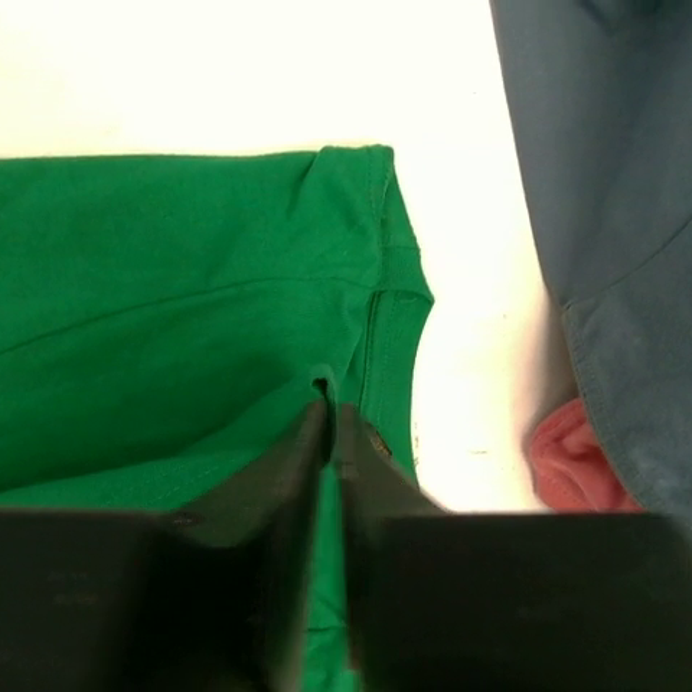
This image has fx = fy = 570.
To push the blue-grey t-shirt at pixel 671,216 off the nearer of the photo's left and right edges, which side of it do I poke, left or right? left
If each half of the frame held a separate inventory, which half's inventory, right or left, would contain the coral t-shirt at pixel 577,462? right
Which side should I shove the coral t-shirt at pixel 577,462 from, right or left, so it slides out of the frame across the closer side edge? left
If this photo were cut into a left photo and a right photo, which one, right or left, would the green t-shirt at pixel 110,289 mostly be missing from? right
